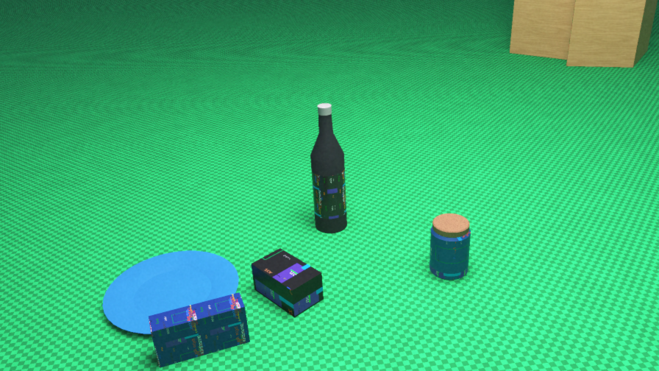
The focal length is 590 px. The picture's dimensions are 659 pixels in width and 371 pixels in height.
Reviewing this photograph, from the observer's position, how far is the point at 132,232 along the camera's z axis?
141.8 centimetres

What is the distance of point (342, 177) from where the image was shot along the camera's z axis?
1.319m

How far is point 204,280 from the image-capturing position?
122.5 cm

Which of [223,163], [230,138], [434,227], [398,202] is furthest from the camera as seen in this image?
[230,138]

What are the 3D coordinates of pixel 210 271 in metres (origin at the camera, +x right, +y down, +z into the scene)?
(-0.252, 0.182, 1.245)

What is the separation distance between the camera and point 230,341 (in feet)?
3.417

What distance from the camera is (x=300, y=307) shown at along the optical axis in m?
1.112

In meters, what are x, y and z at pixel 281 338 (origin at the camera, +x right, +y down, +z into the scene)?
(-0.087, 0.277, 1.064)

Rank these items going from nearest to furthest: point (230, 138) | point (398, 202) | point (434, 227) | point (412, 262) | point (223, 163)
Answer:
1. point (434, 227)
2. point (412, 262)
3. point (398, 202)
4. point (223, 163)
5. point (230, 138)

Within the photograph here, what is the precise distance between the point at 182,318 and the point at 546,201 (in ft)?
3.042

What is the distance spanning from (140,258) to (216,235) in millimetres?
180

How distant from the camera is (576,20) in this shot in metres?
2.318

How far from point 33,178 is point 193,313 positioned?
0.978m

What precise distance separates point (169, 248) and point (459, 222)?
0.655 metres

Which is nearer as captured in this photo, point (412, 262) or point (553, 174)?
point (412, 262)

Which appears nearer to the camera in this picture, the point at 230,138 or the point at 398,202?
the point at 398,202

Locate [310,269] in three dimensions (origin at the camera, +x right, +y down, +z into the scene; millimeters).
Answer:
(-38, 163, 1134)

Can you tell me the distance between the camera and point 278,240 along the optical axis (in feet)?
4.442

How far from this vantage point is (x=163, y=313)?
1015 mm

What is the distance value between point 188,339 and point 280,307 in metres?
0.198

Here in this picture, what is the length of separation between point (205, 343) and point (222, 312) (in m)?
0.067

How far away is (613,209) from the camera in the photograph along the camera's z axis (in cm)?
140.0

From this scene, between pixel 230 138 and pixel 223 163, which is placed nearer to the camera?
pixel 223 163
